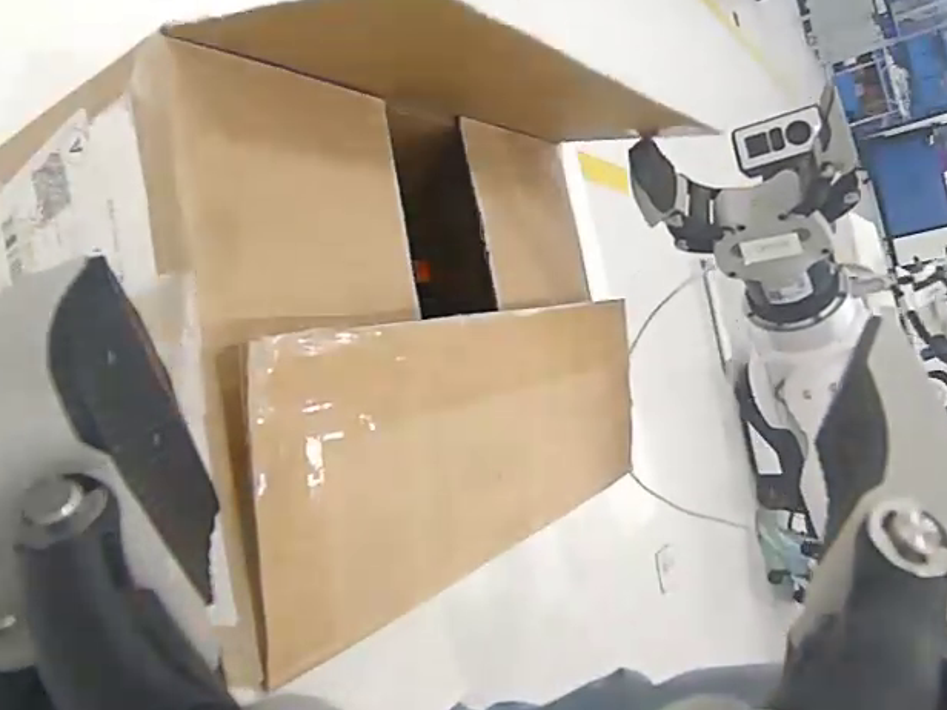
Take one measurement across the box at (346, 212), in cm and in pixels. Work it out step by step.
True size ≈ 27.6 cm
Edge pixels: (229, 17), (537, 528)
Size in pixels = √((537 - 229)² + (528 - 17)²) = 597 px
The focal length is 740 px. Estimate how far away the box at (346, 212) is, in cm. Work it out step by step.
Depth = focal length × true size / size in pixels = 740 × 27.6 / 597 = 34.2 cm
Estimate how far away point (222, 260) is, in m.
0.266
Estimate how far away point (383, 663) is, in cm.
49.7
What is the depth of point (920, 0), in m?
6.226
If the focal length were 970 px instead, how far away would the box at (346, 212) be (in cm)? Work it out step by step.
Depth = focal length × true size / size in pixels = 970 × 27.6 / 597 = 44.8 cm
